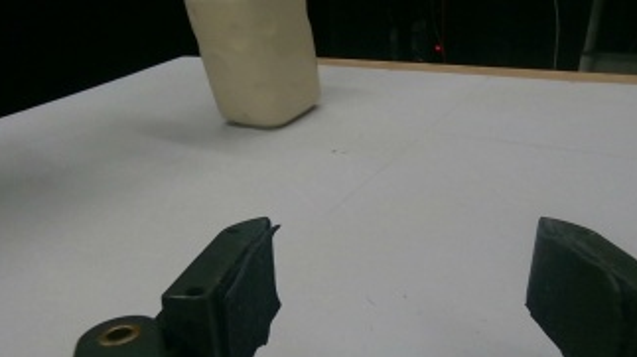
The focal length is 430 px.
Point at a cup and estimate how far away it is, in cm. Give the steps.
Position in the image: (257, 60)
Endpoints: (206, 68), (315, 48)
Apparent size = √((315 - 206)² + (68 - 48)²) = 111 px
Physical size ≈ 9.5 cm
Distance = focal length × physical size / apparent size = 430 × 9.5 / 111 = 36.8 cm
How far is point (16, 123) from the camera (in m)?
0.484
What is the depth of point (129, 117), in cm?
45.6
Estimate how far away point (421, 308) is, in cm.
19.0
